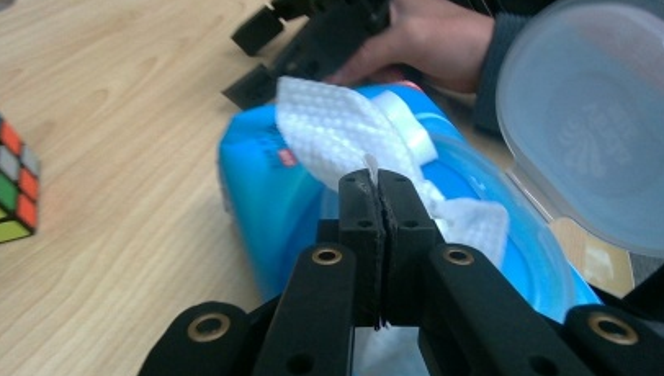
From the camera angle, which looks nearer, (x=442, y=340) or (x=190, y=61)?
(x=442, y=340)

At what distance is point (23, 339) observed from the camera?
0.16 meters

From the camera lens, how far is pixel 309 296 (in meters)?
0.06

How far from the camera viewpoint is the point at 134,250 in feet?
0.63

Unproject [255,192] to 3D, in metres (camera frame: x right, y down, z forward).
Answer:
(-0.033, 0.002, 0.152)

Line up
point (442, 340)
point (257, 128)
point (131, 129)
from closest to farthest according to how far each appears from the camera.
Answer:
point (442, 340) → point (257, 128) → point (131, 129)

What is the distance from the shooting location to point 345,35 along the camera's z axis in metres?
0.22

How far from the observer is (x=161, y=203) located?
212 mm

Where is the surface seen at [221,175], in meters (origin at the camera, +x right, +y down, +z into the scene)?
(-0.052, -0.006, 0.167)

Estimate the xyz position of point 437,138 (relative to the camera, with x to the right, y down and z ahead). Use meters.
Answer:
(0.049, -0.023, 0.165)

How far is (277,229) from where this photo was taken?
0.14m

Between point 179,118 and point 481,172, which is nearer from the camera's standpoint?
point 481,172

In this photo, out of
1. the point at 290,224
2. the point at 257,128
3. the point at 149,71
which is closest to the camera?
the point at 290,224

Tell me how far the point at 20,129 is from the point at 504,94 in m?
0.29

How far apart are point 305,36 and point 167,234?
14.2 cm

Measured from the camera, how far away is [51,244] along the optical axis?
190 mm

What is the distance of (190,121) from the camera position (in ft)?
0.83

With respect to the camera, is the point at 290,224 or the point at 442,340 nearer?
the point at 442,340

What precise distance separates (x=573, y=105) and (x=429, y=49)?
4.56 inches

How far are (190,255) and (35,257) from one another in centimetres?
7.7

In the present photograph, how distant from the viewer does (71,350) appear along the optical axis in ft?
0.53

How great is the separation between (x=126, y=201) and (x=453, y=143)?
186mm

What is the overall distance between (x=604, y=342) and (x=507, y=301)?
0.01 m
